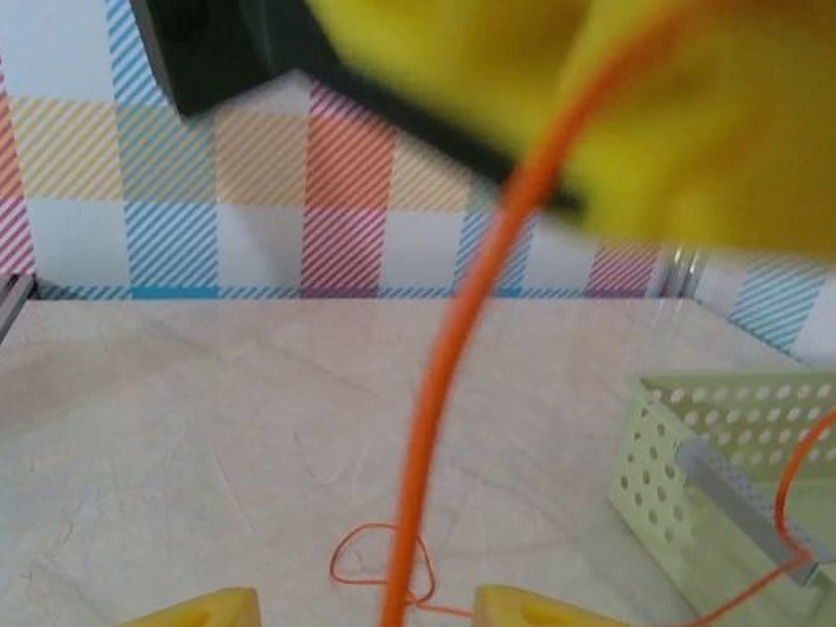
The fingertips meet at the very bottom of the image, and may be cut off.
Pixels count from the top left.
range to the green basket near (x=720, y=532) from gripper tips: 253 mm
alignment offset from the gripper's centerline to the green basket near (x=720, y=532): right 163 mm / down 113 mm
